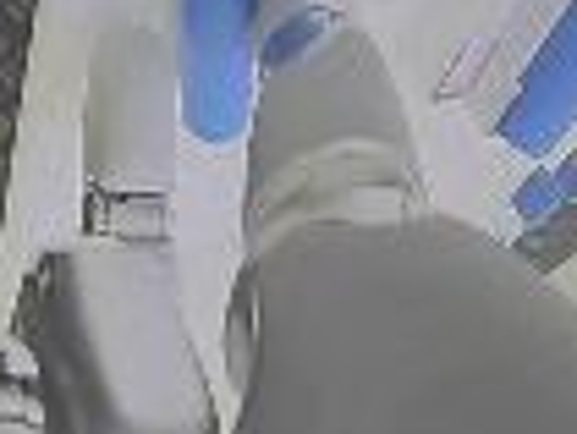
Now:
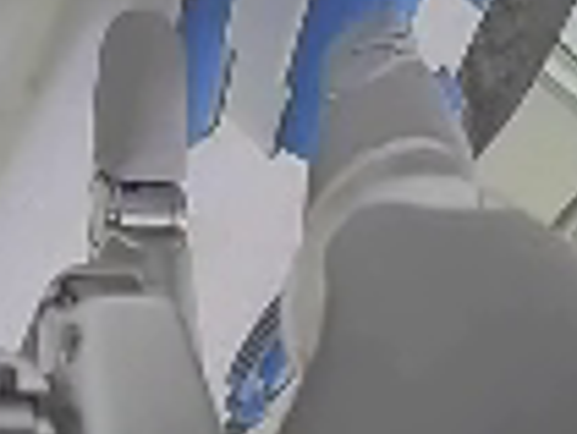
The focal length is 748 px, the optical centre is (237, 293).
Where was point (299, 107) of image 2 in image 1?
[520, 105]
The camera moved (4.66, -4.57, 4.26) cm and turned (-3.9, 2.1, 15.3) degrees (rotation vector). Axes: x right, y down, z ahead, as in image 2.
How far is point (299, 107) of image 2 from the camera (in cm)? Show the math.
Same point in image 1: (520, 105)
Lens distortion: too large to triangulate
Estimated depth ≈ 17.1 cm
